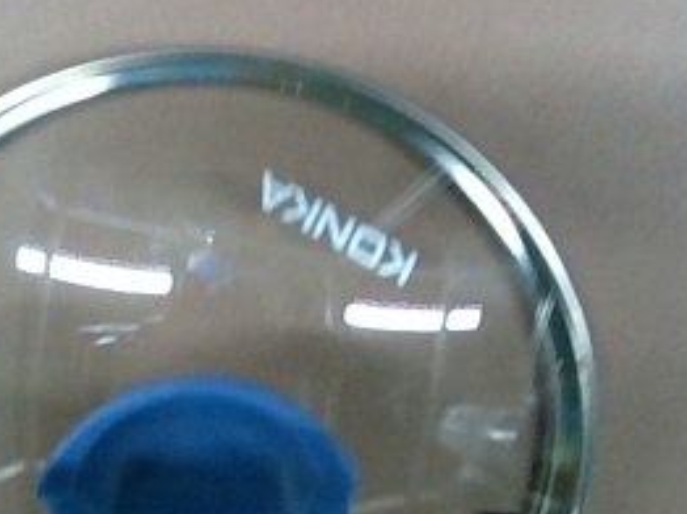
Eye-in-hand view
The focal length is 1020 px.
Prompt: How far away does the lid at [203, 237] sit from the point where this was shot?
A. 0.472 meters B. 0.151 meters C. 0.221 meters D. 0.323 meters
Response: C

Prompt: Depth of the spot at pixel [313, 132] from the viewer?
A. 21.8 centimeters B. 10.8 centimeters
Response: A

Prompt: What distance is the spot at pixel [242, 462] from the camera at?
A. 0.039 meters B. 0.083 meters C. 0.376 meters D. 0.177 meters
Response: D

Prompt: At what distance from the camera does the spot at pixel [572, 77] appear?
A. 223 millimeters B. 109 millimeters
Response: A

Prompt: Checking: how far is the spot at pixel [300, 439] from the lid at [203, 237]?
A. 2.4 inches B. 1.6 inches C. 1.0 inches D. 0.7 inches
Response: A

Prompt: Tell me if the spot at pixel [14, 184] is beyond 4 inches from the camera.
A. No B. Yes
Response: B

